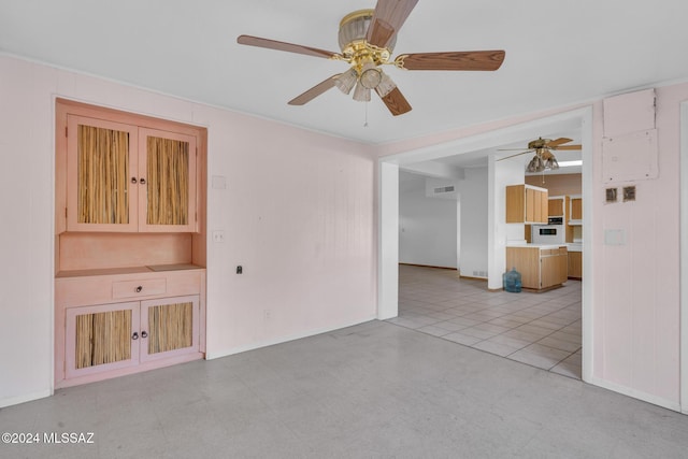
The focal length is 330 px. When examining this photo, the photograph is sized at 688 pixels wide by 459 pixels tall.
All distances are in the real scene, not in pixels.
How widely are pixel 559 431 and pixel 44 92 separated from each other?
4.39 meters

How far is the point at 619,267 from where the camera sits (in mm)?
2781

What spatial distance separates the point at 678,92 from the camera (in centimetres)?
254

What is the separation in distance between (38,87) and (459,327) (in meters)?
4.88

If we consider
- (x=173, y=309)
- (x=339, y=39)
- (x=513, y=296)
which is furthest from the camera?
(x=513, y=296)

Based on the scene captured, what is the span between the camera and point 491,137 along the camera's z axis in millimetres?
3609

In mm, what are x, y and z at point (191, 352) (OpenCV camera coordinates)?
(-1497, 1206, 3277)

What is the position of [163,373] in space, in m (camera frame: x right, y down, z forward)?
(-1.62, 1.30, 2.99)

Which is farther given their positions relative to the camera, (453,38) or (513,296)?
(513,296)

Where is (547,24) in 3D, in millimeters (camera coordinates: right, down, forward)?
(1184, -1193, 1935)

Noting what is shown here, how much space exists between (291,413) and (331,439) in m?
0.41

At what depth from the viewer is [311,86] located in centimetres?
284

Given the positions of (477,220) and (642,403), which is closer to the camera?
(642,403)

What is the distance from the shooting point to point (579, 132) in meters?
4.61

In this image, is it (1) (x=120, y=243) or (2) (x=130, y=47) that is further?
(1) (x=120, y=243)

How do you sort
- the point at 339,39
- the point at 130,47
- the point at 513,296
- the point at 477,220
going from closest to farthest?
the point at 339,39 → the point at 130,47 → the point at 513,296 → the point at 477,220

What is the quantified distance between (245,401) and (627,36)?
355cm

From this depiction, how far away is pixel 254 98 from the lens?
313 centimetres

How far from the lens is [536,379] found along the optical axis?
2.93 m

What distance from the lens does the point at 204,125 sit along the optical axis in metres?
3.29

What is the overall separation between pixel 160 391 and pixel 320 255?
2167mm

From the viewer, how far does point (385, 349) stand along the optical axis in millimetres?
3615

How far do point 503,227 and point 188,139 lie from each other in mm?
6288
